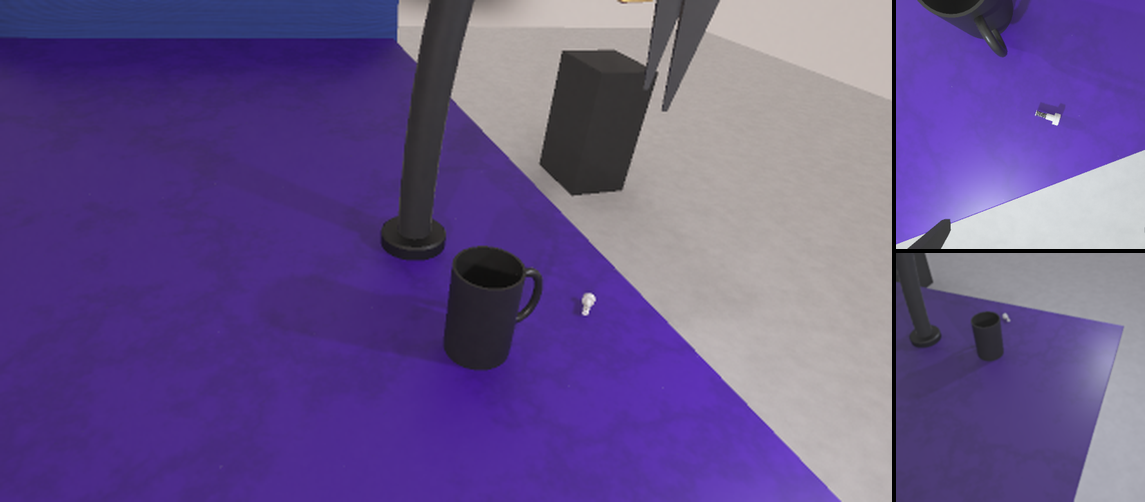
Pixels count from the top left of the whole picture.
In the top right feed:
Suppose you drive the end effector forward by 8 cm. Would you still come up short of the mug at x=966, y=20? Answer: yes
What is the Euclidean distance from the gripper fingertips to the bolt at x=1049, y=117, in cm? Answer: 25.3 cm
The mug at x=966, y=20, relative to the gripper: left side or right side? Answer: left
